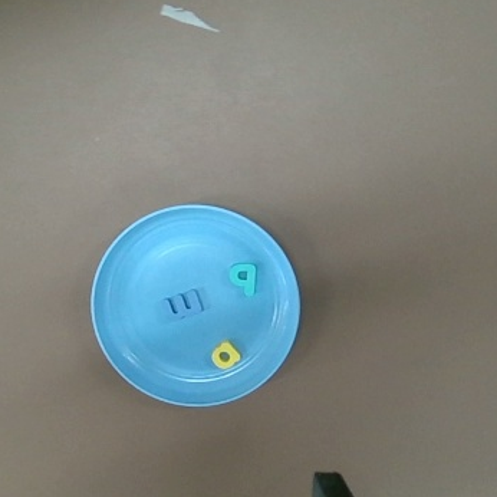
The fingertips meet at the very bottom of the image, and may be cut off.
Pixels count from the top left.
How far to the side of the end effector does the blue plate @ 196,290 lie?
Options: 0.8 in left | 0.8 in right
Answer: 0.8 in right
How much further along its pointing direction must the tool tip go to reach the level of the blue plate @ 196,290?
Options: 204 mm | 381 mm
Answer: 381 mm
